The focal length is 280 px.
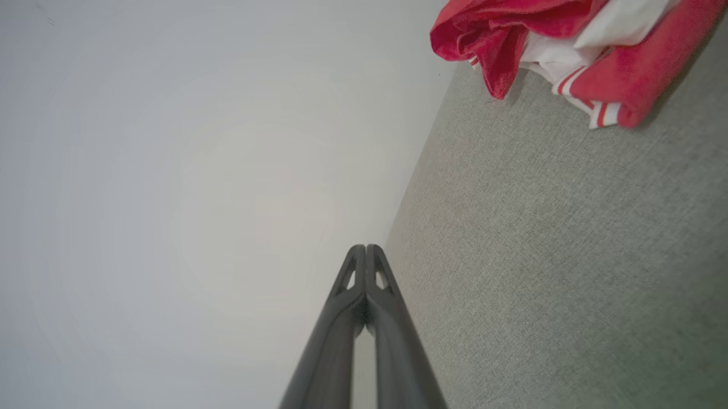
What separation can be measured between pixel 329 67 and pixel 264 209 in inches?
12.09

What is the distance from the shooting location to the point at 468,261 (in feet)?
0.72

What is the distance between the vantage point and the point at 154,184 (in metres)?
0.54

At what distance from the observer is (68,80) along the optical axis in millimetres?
438

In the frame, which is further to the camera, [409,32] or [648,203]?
[409,32]

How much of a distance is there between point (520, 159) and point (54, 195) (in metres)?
0.77

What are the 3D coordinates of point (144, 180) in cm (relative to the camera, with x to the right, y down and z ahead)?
(-42.3, -4.4, 53.4)

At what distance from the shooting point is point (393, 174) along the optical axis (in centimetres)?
59.6

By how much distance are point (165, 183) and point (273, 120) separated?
252mm

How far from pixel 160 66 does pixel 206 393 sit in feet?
2.72

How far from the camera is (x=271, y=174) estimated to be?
55.7 centimetres

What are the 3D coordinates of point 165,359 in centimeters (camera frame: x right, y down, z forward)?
(-52.8, 41.8, 73.0)

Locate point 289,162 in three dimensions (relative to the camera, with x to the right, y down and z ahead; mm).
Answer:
(-144, -81, 552)

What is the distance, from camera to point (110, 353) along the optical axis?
2.275ft

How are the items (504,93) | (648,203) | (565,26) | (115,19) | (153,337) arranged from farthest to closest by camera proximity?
(153,337) → (115,19) → (504,93) → (565,26) → (648,203)

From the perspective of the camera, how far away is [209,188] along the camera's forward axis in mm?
563

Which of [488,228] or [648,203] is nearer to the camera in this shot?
[648,203]

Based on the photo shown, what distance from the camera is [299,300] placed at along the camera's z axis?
0.67 metres

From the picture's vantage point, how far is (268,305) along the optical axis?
26.27 inches

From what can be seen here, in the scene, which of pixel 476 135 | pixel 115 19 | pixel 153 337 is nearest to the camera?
pixel 476 135

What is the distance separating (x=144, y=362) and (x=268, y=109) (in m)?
0.75

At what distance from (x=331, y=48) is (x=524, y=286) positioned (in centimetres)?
47.6

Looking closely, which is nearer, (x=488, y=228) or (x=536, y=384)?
(x=536, y=384)
